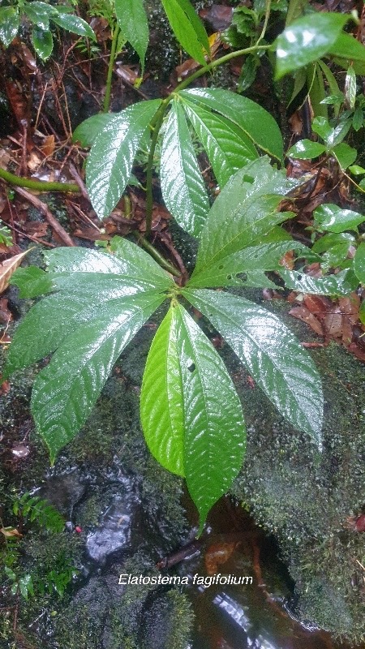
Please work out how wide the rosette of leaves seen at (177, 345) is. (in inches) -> approximately 8.5 inches
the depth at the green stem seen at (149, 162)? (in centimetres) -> approximately 43.6 centimetres
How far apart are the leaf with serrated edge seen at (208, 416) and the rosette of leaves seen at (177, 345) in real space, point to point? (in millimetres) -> approximately 53 millimetres
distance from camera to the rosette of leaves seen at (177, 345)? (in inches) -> approximately 14.1 inches
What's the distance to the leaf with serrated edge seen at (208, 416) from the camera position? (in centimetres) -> approximately 33.9 centimetres
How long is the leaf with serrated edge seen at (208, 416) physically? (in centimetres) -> approximately 14.6 centimetres
